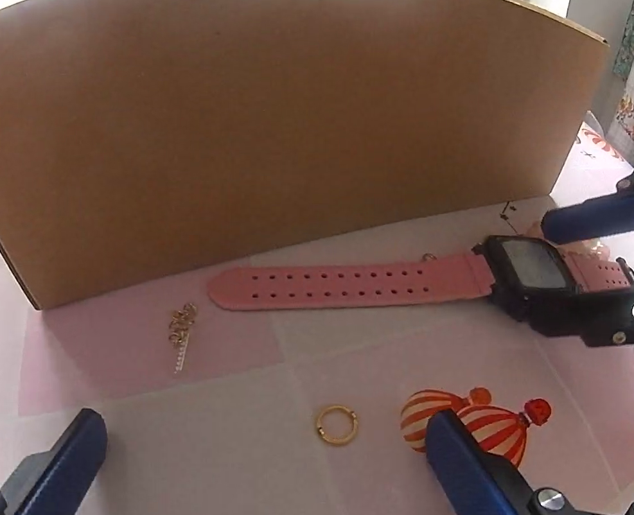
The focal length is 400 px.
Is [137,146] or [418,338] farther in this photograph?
[418,338]

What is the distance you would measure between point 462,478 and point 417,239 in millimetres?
123

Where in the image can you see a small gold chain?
(182, 333)

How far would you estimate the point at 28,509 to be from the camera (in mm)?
52

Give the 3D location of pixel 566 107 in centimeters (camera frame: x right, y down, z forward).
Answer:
(14.6, -9.0, 18.4)

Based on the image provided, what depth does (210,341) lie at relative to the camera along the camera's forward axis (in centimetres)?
13.9

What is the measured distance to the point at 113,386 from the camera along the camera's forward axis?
0.395 ft

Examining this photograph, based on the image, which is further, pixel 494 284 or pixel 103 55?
pixel 494 284

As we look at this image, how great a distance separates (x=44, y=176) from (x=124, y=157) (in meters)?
0.028

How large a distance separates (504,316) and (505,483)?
101 millimetres

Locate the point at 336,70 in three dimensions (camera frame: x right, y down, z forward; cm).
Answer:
(0.8, -6.3, 12.3)

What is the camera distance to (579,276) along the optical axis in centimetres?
18.8

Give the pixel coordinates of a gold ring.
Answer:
(336, 423)

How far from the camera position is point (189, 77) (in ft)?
0.342

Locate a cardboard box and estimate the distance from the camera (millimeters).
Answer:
(255, 133), 129 millimeters

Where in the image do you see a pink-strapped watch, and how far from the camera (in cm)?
(325, 287), 16.2 cm

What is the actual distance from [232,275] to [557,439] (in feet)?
0.493

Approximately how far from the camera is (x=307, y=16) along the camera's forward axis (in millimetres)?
105

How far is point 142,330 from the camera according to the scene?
139 mm

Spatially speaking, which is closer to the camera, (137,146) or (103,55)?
(103,55)

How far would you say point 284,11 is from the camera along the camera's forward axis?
0.101 m
